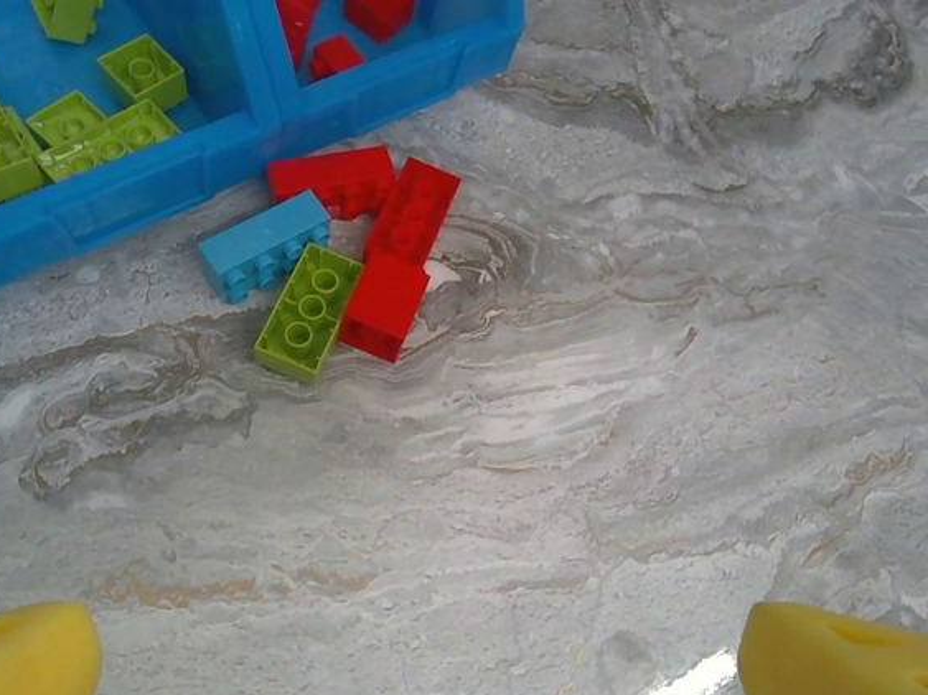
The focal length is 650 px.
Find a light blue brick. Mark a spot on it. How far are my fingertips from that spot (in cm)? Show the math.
Where the fingertips would meet: pixel (417, 639), depth: about 9.3 cm
Light blue brick: pixel (256, 254), depth: about 30.7 cm
Ahead = object depth - fingertip depth = 30.7 - 9.3 = 21.4 cm
Right of the fingertips: about -7.4 cm
Down from the fingertips: about -10.2 cm
Total distance = sqrt(ahead^2 + right^2 + down^2) = sqrt(21.4^2 + (-7.4)^2 + (-10.2)^2) = 24.8 cm
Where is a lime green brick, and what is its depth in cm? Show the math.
Position in the image: (295, 341)
Edge pixels: (281, 372), (338, 253)
Size in pixels = sqrt((338 - 281)^2 + (372 - 253)^2) = 132 px
Actual size: about 6.8 cm
Depth = focal length * actual size / size in pixels = 650 * 6.8 / 132 = 33.5 cm
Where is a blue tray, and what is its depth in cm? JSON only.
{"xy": [253, 114], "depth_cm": 29.7}
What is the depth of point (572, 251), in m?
0.377
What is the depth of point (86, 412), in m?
0.300
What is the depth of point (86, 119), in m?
0.335
